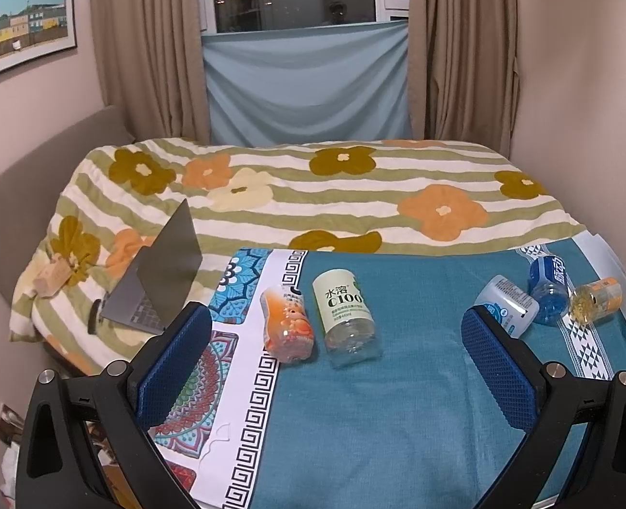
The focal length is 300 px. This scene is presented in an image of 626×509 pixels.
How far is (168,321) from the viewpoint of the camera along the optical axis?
2.037 feet

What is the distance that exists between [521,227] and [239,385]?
0.842 meters

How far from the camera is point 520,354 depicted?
0.072 m

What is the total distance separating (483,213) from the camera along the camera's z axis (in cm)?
82.2

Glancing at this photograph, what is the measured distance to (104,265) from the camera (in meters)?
0.790

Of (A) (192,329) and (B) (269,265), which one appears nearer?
(A) (192,329)

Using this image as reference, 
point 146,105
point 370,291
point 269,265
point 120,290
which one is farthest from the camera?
point 146,105

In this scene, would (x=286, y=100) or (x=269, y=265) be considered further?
(x=286, y=100)

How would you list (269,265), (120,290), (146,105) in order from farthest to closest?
1. (146,105)
2. (120,290)
3. (269,265)

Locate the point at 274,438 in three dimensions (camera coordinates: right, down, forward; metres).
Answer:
(-0.047, 0.206, 0.284)

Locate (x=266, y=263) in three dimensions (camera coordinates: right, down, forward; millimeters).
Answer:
(-78, 16, 500)

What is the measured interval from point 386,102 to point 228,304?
4.667 ft

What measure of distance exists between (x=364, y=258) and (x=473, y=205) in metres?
0.595

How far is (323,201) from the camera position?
965 millimetres

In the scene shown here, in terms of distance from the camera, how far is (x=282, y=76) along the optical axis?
135.2cm

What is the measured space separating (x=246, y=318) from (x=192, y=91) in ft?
4.603

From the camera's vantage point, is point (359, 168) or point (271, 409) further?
point (359, 168)

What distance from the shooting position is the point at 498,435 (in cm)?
23.8

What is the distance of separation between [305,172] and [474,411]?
0.987m

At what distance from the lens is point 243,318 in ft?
1.372

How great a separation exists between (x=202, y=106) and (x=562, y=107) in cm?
176.0

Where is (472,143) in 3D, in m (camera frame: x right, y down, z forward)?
(0.865, -0.591, 1.363)

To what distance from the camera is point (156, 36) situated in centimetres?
102.5
